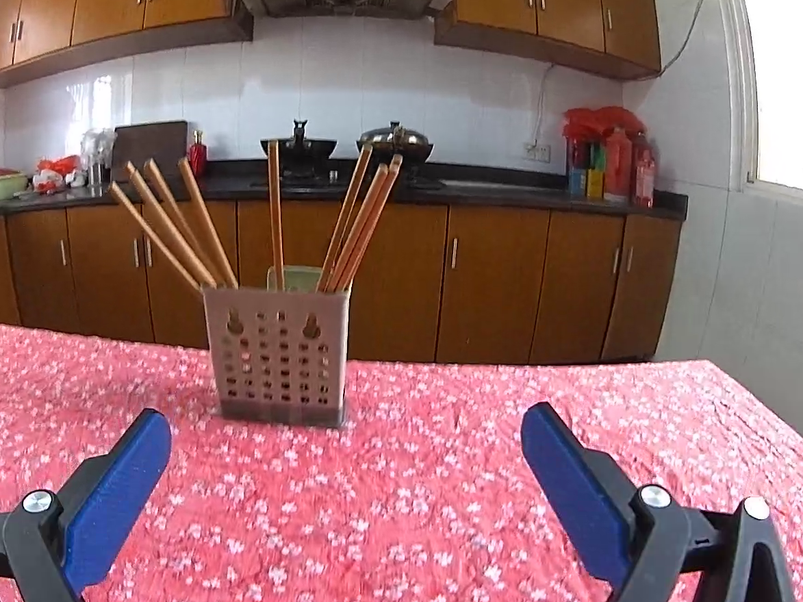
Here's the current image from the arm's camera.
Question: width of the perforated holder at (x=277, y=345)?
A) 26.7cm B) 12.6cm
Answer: B) 12.6cm

